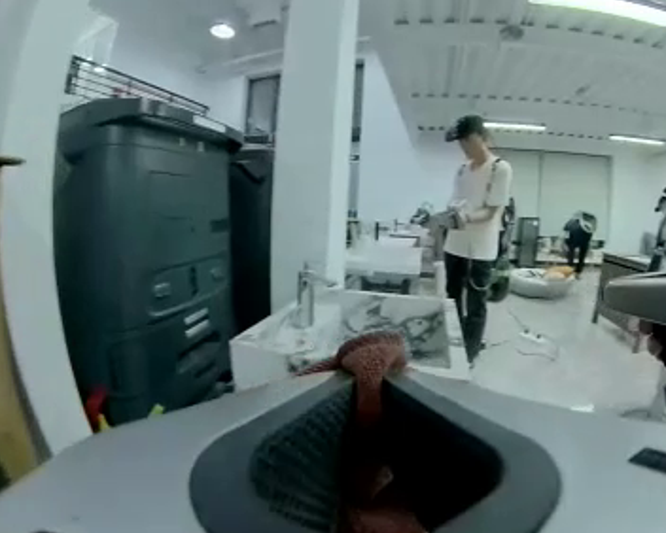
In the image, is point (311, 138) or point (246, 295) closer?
point (311, 138)

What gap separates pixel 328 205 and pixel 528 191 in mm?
5811

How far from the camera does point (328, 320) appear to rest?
81.5cm

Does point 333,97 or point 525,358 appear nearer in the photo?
point 333,97

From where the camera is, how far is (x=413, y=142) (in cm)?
555.5

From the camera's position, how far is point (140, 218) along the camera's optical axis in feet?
2.180

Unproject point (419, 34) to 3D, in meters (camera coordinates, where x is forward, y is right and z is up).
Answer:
(2.151, 0.794, 2.228)

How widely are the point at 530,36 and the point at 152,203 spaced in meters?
3.181

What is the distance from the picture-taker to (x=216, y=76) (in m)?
6.840

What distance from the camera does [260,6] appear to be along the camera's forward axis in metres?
4.334

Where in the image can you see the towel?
(369,447)

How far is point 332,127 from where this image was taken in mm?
964

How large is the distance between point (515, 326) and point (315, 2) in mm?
2973

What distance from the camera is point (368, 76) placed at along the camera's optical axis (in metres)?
5.540

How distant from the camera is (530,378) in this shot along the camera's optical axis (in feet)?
5.313

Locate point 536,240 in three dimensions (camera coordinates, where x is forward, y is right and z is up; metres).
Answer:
(4.881, 4.029, 0.421)

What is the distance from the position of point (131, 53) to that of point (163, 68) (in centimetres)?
93.8

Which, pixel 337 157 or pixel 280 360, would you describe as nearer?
pixel 280 360
